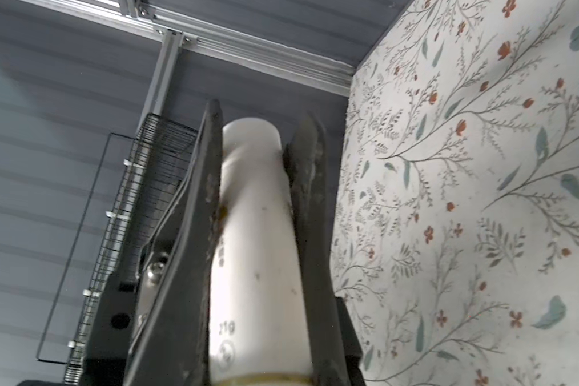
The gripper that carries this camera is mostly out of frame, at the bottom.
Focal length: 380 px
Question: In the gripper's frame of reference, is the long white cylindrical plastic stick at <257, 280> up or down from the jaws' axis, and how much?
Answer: 2.3 centimeters up.

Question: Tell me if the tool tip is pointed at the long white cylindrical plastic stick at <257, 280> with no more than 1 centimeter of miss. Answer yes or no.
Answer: No.

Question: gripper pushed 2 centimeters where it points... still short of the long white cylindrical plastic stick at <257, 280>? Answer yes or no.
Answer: No.

